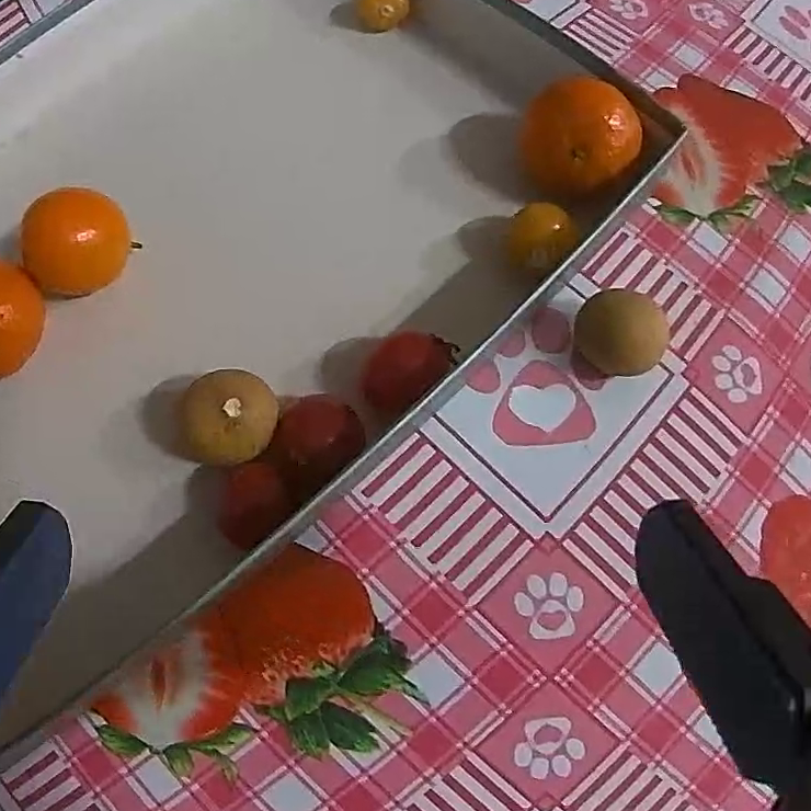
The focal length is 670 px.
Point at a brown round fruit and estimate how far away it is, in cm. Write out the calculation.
Location: (230, 406)
Edge pixels: (229, 369), (229, 466)
Apparent span = 466 - 369 = 97 px
Actual span ~ 2.5 cm
Depth = focal length * actual span / apparent span = 670 * 2.5 / 97 = 17.3 cm
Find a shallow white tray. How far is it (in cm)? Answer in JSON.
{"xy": [315, 182], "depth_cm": 23.0}
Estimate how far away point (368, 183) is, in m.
0.228
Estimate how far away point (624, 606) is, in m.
0.165
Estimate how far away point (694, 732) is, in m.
0.146
